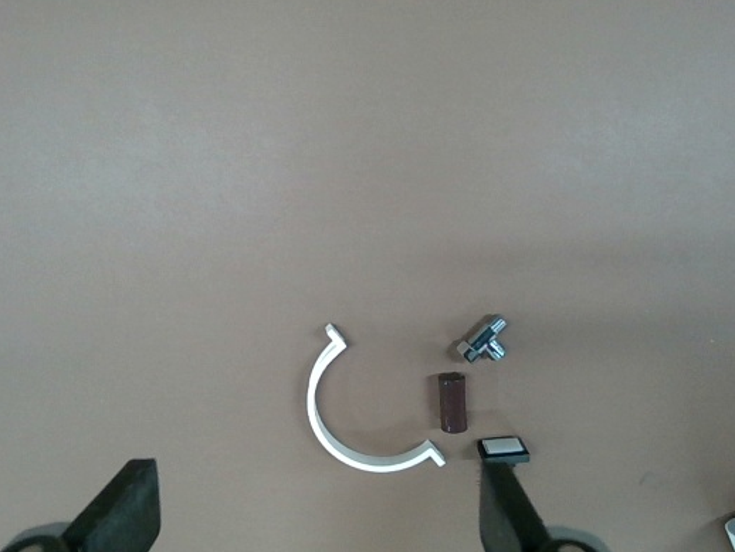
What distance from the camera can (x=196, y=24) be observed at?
55.3 cm

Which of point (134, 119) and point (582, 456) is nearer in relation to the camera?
point (134, 119)

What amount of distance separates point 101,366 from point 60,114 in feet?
0.884

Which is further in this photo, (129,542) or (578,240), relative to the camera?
(578,240)

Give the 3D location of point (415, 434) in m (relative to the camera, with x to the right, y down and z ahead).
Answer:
(0.054, 0.180, 0.622)

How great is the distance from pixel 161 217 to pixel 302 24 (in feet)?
0.810

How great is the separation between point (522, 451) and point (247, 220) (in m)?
0.388

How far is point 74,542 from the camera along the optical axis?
11.5cm

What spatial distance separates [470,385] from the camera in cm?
61.8

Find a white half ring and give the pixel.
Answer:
(334, 446)

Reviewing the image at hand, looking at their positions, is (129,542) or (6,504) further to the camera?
(6,504)

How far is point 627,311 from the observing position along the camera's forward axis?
61.7 centimetres

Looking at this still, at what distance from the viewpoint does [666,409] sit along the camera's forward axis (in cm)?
63.6

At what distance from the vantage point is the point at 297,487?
622 millimetres

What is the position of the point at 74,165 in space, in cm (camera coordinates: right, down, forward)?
(-30.5, -11.5, 56.3)

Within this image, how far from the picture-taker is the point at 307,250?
588 mm

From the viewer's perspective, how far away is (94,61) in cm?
55.2

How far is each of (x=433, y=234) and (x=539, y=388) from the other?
213 millimetres
